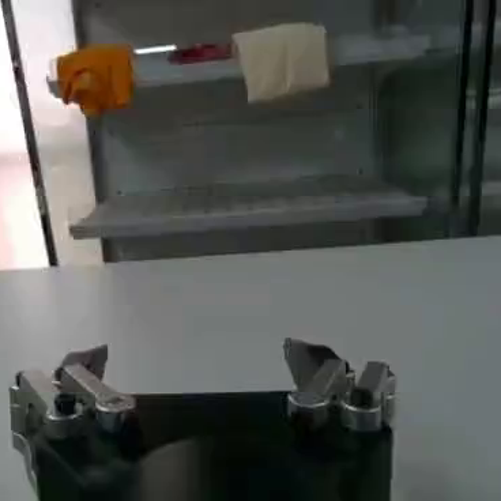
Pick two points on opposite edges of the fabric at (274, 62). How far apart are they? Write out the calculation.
True size: about 19.5 cm
Edge pixels: (242, 69), (327, 52)
Size in the image = sqrt((327 - 242)^2 + (69 - 52)^2) = 87 px
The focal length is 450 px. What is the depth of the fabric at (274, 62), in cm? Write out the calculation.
Depth = focal length * true size / size in the image = 450 * 19.5 / 87 = 100.9 cm
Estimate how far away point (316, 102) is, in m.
1.38
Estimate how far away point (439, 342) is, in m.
0.35
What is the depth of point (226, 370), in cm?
34.2
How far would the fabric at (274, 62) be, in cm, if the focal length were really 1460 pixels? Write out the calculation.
Depth = focal length * true size / size in the image = 1460 * 19.5 / 87 = 327.2 cm
